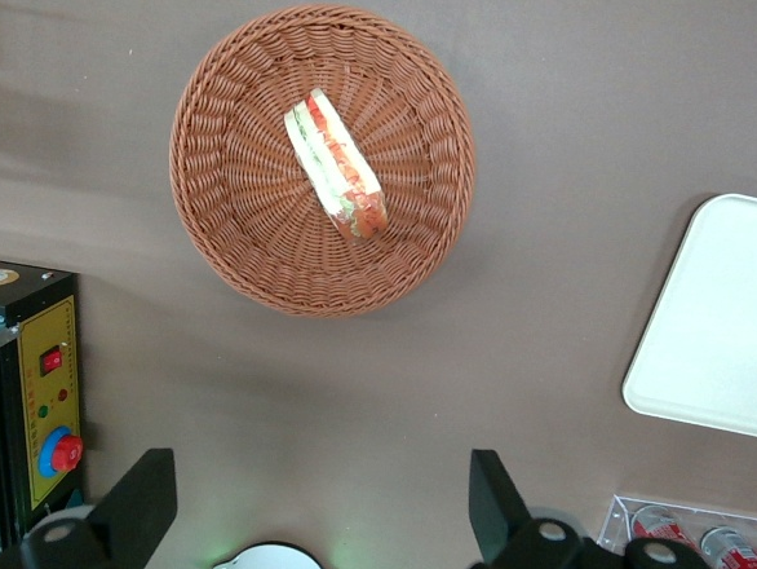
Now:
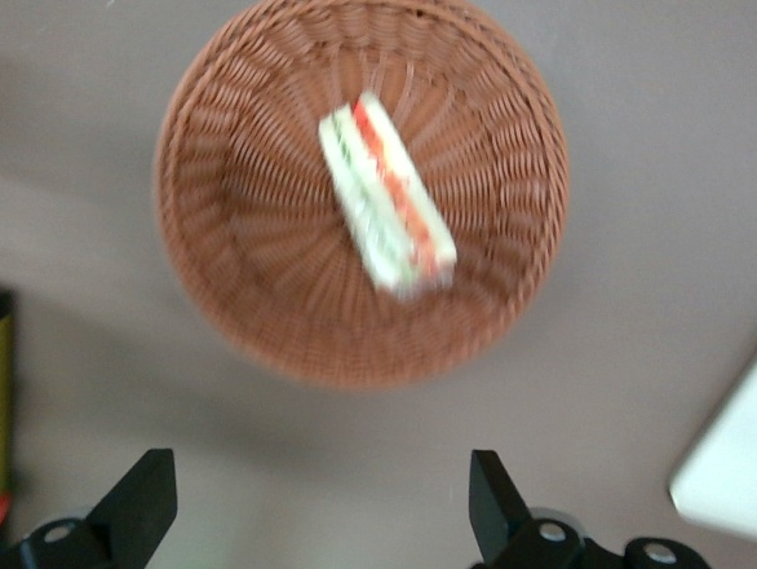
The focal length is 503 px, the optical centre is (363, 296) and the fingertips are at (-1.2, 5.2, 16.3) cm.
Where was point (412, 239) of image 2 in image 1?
[348, 181]
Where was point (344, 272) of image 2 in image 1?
[318, 227]
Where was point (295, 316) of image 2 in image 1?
[285, 267]
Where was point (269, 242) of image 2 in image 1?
[260, 212]
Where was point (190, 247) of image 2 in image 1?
[200, 219]
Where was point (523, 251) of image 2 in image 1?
[449, 193]
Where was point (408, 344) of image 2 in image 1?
[374, 279]
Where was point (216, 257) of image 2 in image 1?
[221, 227]
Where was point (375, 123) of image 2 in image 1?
[321, 108]
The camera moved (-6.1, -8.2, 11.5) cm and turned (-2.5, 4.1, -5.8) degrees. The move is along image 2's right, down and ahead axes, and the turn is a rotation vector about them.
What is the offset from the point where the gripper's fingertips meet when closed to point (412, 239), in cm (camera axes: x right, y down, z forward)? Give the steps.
Match in image 1: (348, 181)
Lens distortion: small
With the camera's turn undone = (348, 181) rotated by (2.5, -4.1, 5.8) degrees = (325, 154)
Parallax in x = 325 - 412 = -87 px
Pixels from centre = 325 - 363 = -38 px
Depth = (focal length × move right - pixels from centre × move ahead) / parallax = (503 × (-6.1) - (-38) × 11.5) / (-87) = (-3068.3 - (-437)) / (-87) = -2631.3 / (-87) = 30.2 cm
Right of the camera = (x - centre x) × depth / focal length = (412 - 363) × 30.2 / 503 = 2.9 cm
Down from the camera = (y - centre y) × depth / focal length = (239 - 296) × 30.2 / 503 = -3.4 cm
Offset = (right, down, depth) - fingertips = (2.9, -3.4, 30.2) - (-1.2, 5.2, 16.3) = (4.1, -8.6, 13.9) cm
Between the fingers? no
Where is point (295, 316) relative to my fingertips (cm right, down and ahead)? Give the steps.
Match in image 1: (285, 267)
Lens distortion: small
With the camera's turn undone = (285, 267) rotated by (2.5, -4.1, 5.8) degrees = (252, 235)
Parallax in y = 235 - 316 = -81 px
Pixels from centre = 235 - 296 = -61 px
Depth = (focal length × move down - pixels from centre × move ahead) / parallax = (503 × (-8.2) - (-61) × 11.5) / (-81) = (-4124.6 - (-701.5)) / (-81) = -3423.1 / (-81) = 42.3 cm
Right of the camera = (x - centre x) × depth / focal length = (295 - 363) × 42.3 / 503 = -5.7 cm
Down from the camera = (y - centre y) × depth / focal length = (316 - 296) × 42.3 / 503 = 1.7 cm
Offset = (right, down, depth) - fingertips = (-5.7, 1.7, 42.3) - (-1.2, 5.2, 16.3) = (-4.5, -3.5, 26.0) cm
Between the fingers? no
